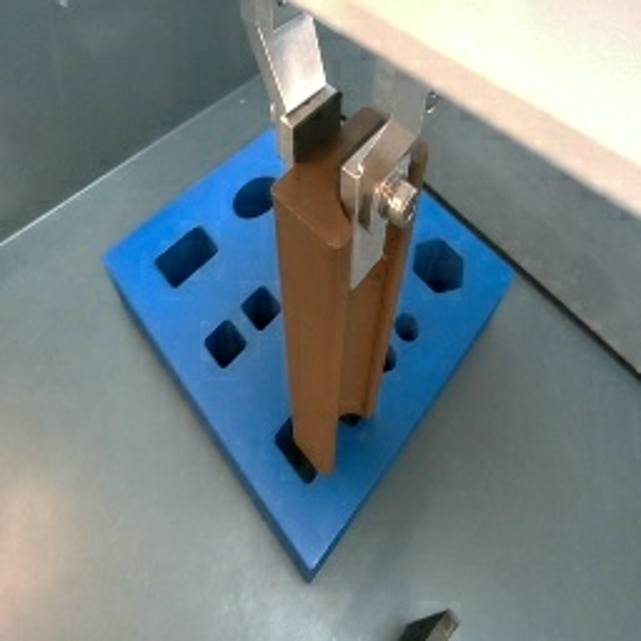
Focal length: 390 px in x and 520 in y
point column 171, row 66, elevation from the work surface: 0.045 m.
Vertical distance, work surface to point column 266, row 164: 0.049 m.
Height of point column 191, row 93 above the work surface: 0.018 m.
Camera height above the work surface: 0.282 m.
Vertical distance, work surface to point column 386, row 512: 0.000 m.
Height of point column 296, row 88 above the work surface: 0.212 m.
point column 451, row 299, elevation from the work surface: 0.049 m.
